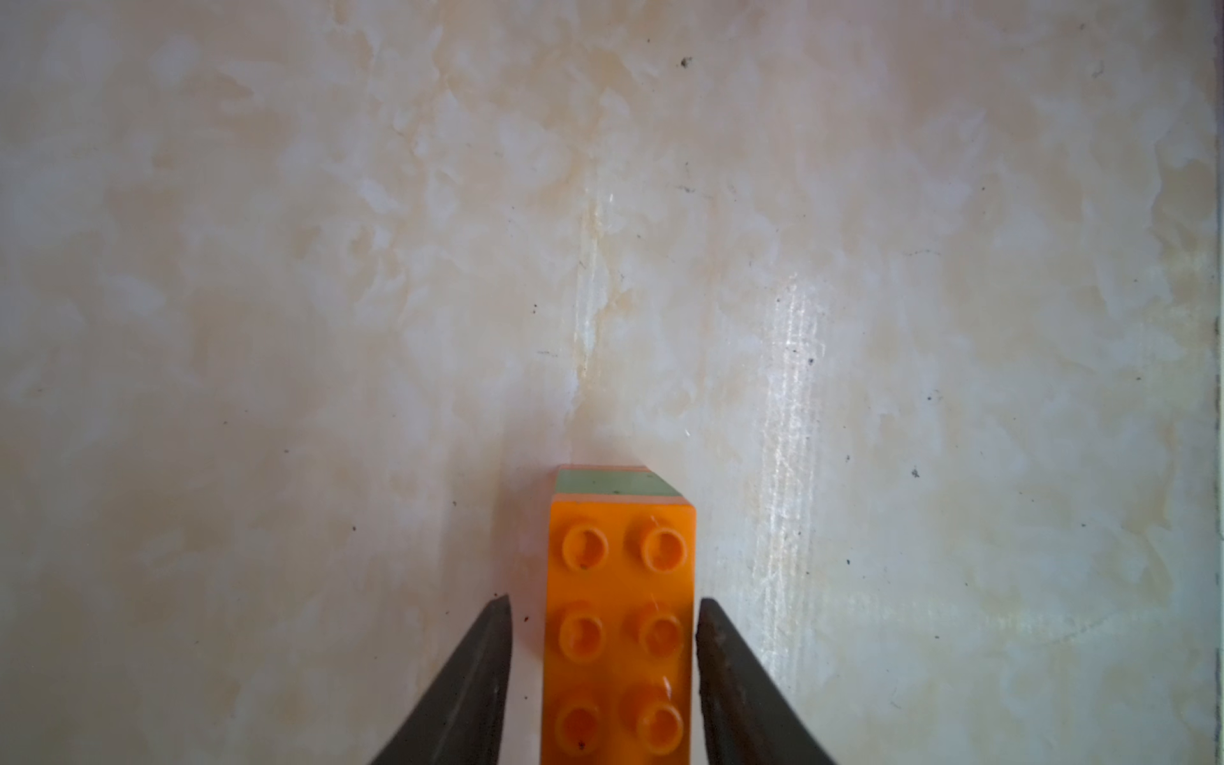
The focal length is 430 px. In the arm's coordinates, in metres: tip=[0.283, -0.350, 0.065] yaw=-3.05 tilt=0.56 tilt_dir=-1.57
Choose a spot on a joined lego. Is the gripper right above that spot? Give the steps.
Joined lego: at (619, 630)
Going straight down, the gripper lands at: (604, 616)
Offset right in the picture ≈ 0.002 m
Offset up in the picture ≈ 0.001 m
Picture right, in the arm's axes = (cos(yaw), sin(yaw)) = (cos(-3.05), sin(-3.05)) = (-0.996, -0.091)
Picture up, in the arm's axes = (-sin(yaw), cos(yaw)) = (0.091, -0.996)
Move = offset right · picture right + offset up · picture up = 0.002 · (-0.996, -0.091) + 0.001 · (0.091, -0.996) = (-0.002, -0.001) m
Goal = tip + move = (0.283, -0.350) + (-0.002, -0.001) = (0.281, -0.351) m
Distance to move = √((-0.002)² + (-0.001)²) = 0.002 m
Lined up (within 0.02 m)? 0.002 < 0.02, so yes
